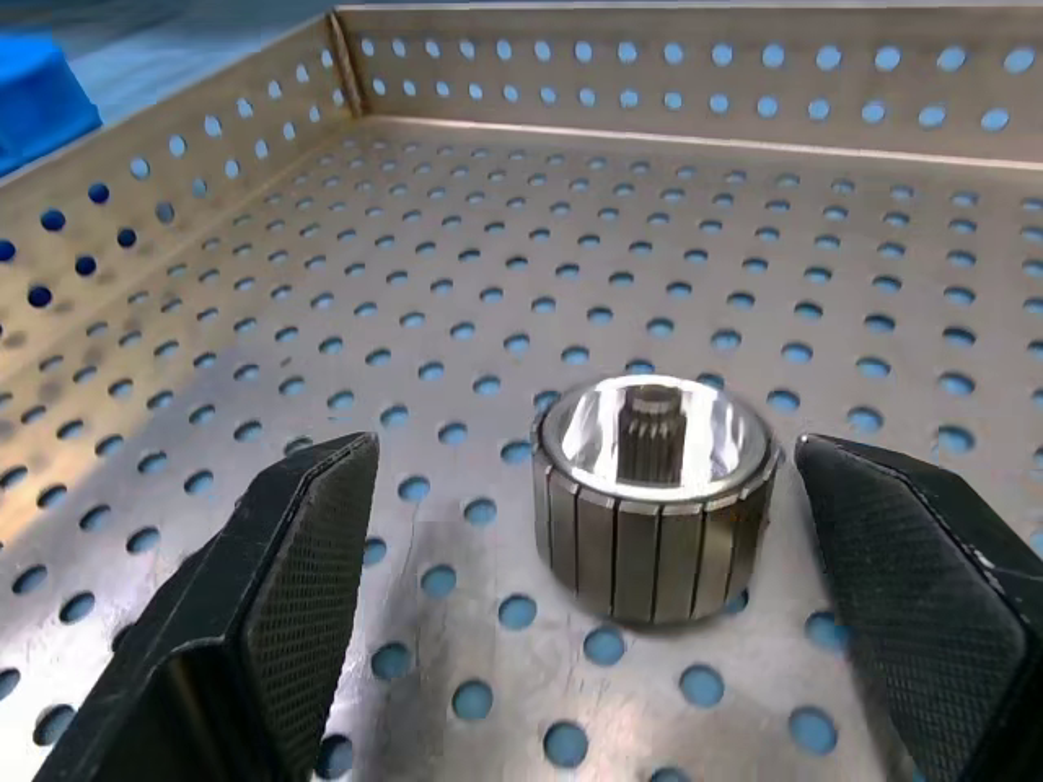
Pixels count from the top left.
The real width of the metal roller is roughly 3.3 centimetres.
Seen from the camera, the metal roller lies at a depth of 8.6 centimetres.
